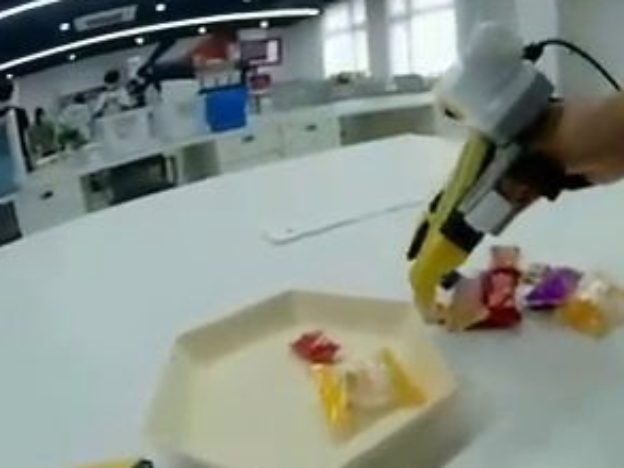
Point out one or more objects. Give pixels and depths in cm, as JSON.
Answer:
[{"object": "red candy", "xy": [316, 343], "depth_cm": 34.7}, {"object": "yellow packet", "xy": [360, 386], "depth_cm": 27.5}, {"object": "cream hexagonal tray", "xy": [207, 369], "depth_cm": 35.4}]

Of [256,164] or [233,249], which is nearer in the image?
[233,249]

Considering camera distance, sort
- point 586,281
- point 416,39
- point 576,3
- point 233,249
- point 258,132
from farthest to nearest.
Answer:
point 416,39 > point 576,3 > point 258,132 > point 233,249 > point 586,281

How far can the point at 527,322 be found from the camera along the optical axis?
0.35 m

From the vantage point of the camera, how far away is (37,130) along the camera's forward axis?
206.35 inches

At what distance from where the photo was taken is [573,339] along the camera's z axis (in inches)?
12.45

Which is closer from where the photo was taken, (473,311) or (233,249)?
(473,311)

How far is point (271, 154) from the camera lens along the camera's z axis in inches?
104.07

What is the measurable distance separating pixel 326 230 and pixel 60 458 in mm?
470

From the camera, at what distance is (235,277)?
53.9 cm

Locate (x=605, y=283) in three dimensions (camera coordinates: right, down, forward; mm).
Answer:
(265, 42, 344)

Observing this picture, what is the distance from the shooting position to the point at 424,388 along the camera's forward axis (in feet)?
0.94

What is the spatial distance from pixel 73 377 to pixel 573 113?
48.6 cm

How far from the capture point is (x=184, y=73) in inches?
242.81

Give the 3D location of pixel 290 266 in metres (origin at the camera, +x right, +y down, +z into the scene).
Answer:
(-0.026, 0.039, 0.546)

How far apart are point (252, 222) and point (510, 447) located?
1.885ft

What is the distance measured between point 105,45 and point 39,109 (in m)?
1.40

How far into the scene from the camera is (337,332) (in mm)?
378
